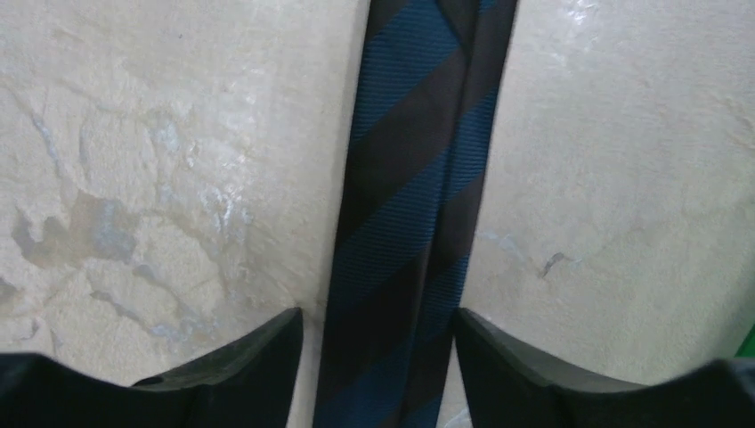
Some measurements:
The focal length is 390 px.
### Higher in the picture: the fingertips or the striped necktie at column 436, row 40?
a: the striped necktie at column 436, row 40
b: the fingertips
a: the striped necktie at column 436, row 40

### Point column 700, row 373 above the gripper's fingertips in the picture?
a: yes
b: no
b: no

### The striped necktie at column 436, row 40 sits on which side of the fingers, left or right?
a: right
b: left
a: right

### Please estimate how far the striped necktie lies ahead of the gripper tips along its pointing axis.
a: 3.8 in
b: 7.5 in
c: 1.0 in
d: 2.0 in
d: 2.0 in

